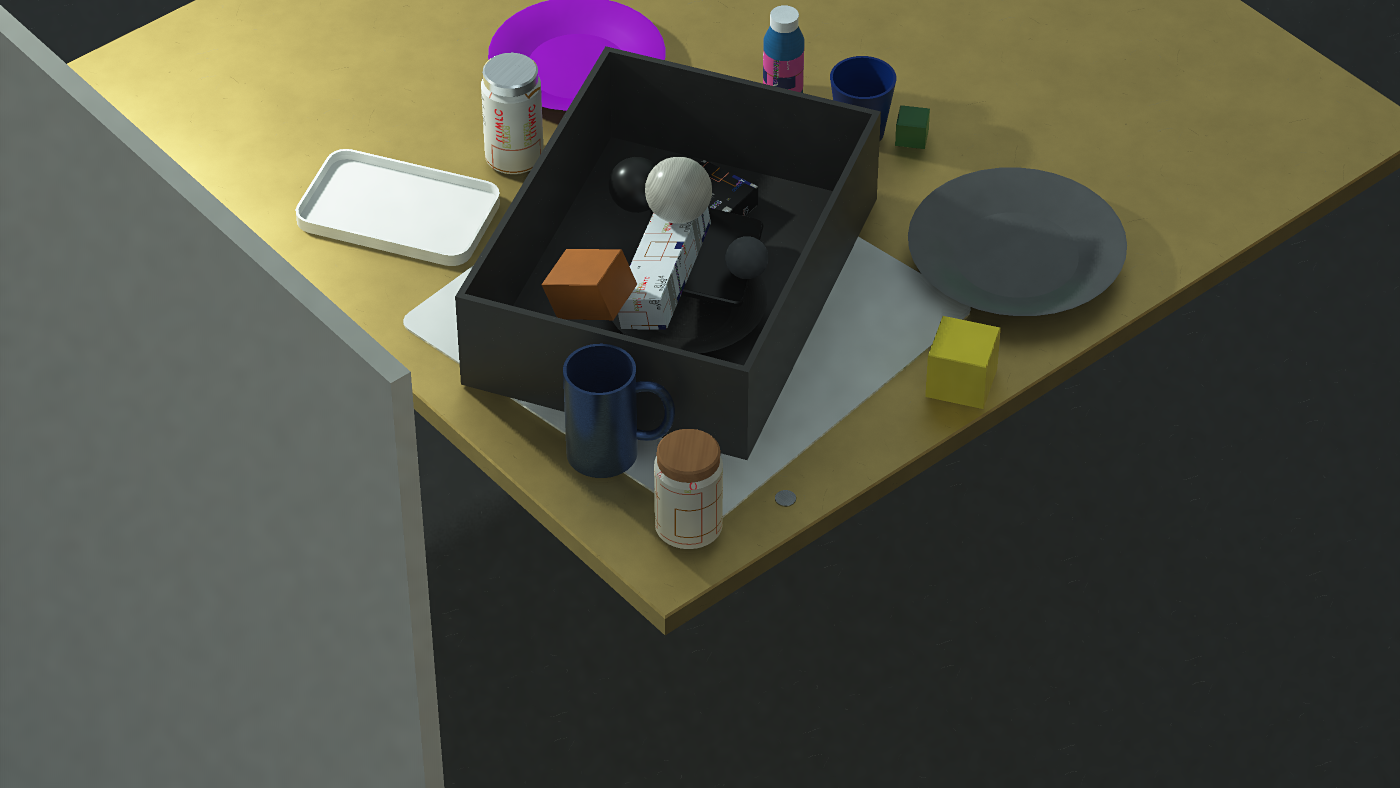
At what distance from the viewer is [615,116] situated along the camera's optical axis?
12.462 feet

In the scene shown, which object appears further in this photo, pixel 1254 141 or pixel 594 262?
pixel 1254 141

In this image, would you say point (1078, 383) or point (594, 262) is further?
point (1078, 383)

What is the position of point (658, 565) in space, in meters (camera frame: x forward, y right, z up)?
(3.400, -0.039, -0.161)

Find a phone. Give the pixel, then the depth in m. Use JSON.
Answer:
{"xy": [712, 260], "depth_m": 3.626}

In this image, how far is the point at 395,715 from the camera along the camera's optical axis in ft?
10.498

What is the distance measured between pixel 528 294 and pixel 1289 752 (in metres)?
1.285

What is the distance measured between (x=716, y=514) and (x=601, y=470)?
0.142m

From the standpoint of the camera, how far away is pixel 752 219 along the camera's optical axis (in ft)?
12.100

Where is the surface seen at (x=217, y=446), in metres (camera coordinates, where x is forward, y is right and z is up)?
(3.232, -0.431, -0.047)

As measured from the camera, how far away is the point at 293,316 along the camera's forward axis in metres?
2.954

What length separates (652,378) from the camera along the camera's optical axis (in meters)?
3.460

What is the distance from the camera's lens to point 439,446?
4.769m

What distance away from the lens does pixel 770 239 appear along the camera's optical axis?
3709 millimetres

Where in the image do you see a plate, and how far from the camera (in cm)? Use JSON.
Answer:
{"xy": [1017, 241], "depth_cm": 370.9}

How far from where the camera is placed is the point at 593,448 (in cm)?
344.7

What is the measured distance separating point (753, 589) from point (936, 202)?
98.8cm

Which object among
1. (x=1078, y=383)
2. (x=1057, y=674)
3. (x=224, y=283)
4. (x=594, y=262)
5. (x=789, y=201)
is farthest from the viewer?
(x=1078, y=383)

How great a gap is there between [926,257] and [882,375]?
0.537 ft
